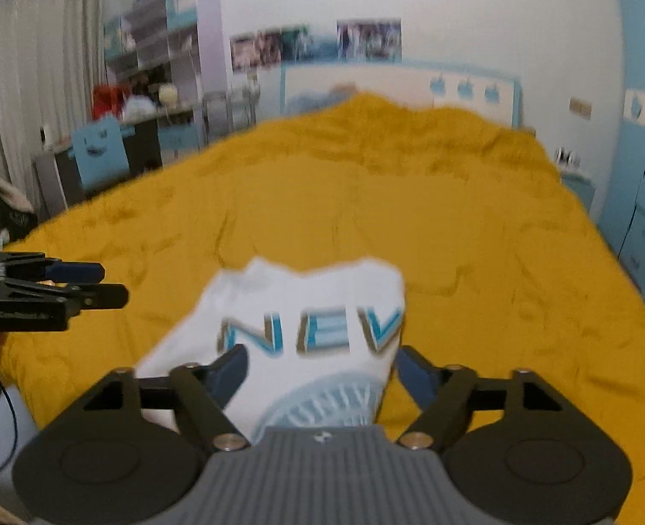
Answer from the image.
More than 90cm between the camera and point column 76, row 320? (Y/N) N
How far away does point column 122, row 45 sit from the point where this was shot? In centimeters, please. 190.7cm from the camera.
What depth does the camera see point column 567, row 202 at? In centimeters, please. Point column 567, row 202 sits about 77.7cm away.
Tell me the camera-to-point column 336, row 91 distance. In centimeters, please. Around 187.2cm.
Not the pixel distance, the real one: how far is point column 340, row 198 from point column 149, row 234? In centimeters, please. Somewhere around 46.8cm.
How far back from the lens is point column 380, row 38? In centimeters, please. 162.3cm.
